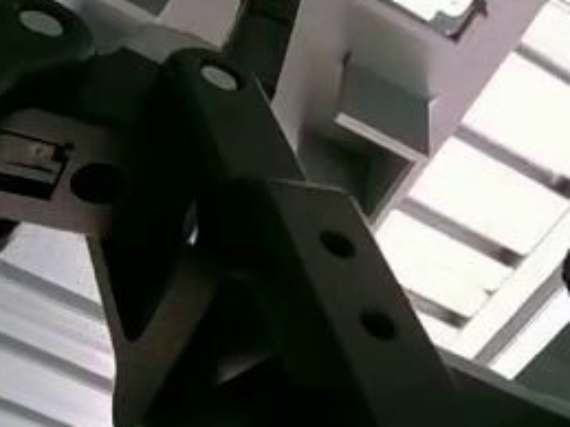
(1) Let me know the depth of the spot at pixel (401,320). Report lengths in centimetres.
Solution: About 8.0 centimetres.
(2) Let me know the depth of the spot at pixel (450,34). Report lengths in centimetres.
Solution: About 28.2 centimetres.
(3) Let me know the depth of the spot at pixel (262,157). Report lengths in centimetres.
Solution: About 9.9 centimetres.
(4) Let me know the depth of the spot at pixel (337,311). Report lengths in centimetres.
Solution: About 7.8 centimetres.
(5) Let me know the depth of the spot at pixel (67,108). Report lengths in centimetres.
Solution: About 10.2 centimetres.
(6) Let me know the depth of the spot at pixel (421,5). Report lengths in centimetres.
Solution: About 27.5 centimetres.
